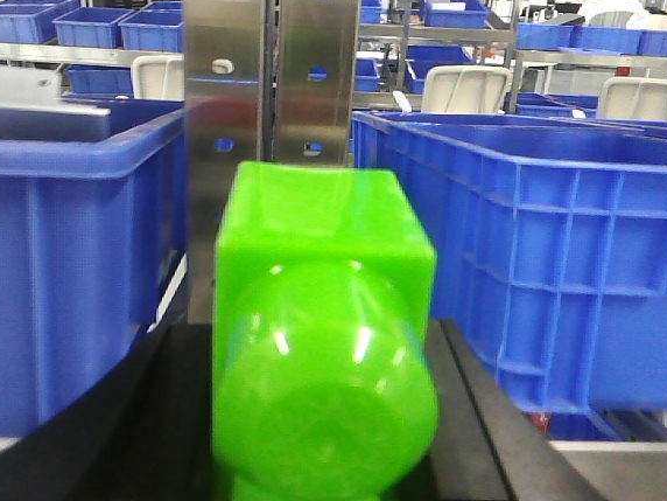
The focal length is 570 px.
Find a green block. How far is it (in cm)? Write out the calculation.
Pixel: (315, 232)
Edge pixels: (212, 331), (426, 331)
Apparent span = 426 - 212 = 214 px
Real span ≈ 3.3 cm
Depth = focal length · real span / apparent span = 570 · 3.3 / 214 = 8.8 cm
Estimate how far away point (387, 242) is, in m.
0.086
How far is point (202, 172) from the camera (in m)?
0.354
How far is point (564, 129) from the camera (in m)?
0.759
